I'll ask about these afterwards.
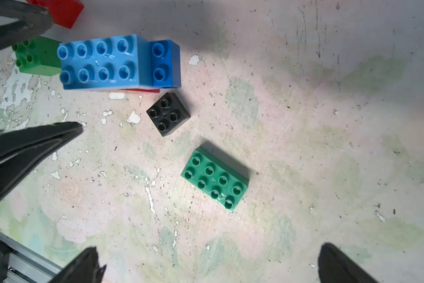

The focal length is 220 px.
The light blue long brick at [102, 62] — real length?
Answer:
6.6 cm
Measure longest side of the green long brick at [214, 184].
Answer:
6.2 cm
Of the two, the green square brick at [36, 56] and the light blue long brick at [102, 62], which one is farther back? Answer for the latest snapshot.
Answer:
the green square brick
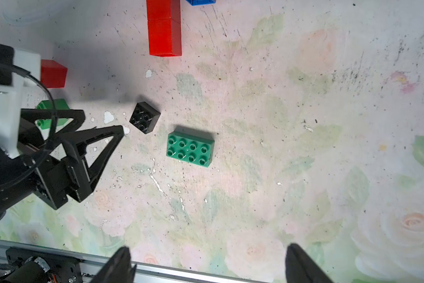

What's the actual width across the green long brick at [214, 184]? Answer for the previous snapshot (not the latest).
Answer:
3.5 cm
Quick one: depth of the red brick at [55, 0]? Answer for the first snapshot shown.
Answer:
23.8 cm
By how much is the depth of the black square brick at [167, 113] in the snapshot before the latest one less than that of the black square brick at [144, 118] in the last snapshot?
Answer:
8.7 cm
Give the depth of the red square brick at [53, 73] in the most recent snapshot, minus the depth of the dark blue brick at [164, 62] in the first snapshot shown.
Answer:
18.7 cm
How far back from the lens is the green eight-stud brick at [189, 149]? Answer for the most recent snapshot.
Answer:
31.1 cm
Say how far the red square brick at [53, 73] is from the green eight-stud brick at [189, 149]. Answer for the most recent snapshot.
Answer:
24.6 cm
